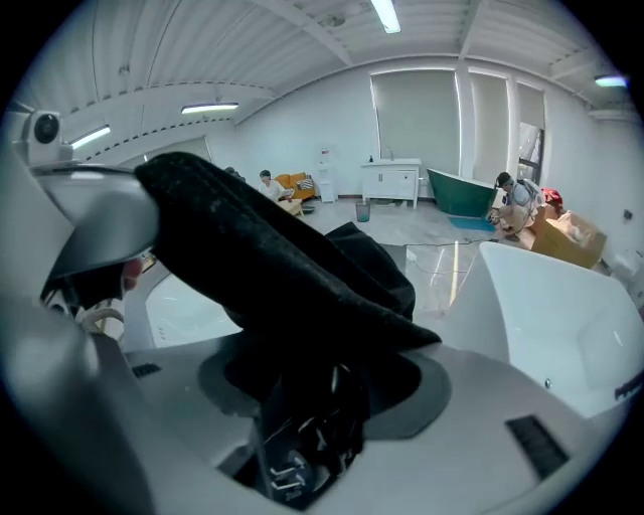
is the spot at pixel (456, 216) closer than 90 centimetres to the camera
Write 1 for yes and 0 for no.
0

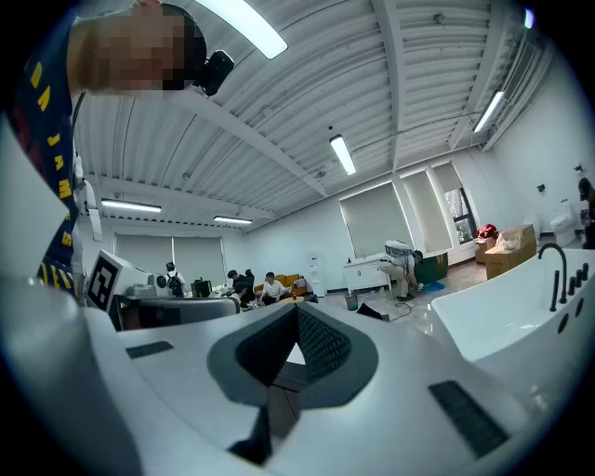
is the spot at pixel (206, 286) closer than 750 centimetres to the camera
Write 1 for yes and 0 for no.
1

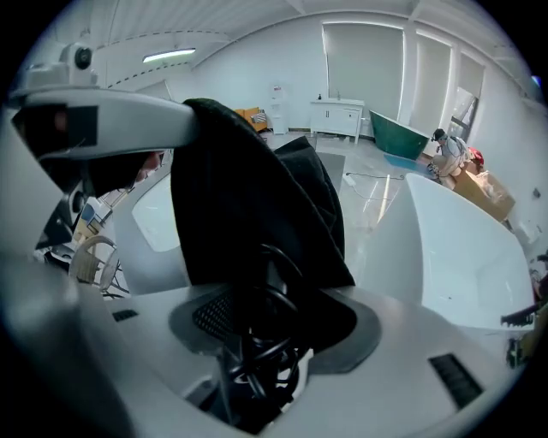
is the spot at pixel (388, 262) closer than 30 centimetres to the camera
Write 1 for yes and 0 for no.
0

